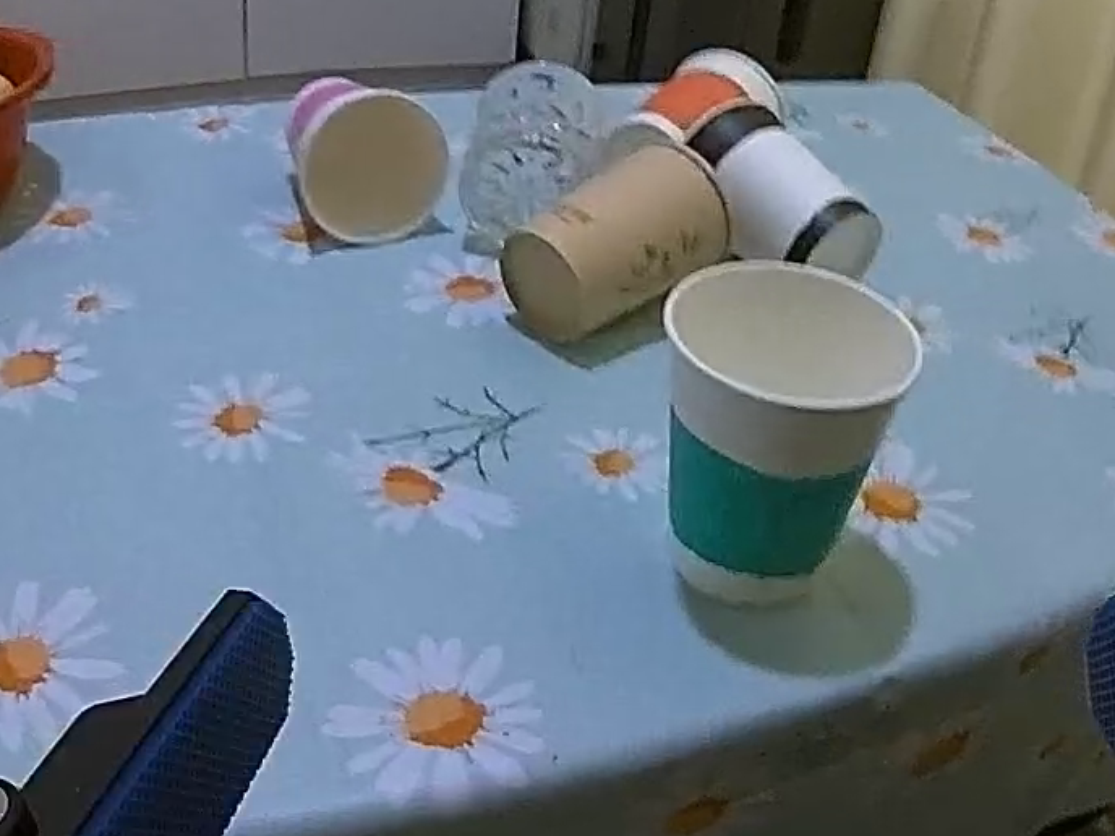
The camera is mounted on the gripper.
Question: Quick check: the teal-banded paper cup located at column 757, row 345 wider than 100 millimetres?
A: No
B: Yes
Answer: A

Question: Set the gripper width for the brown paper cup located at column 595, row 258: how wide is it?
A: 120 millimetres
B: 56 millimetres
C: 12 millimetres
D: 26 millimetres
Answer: B

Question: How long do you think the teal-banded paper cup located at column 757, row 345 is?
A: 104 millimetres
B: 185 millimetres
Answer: A

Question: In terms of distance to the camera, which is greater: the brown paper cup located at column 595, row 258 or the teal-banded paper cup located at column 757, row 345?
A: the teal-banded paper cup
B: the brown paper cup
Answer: B

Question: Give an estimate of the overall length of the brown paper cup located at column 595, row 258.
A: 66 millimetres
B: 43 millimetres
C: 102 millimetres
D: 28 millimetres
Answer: C

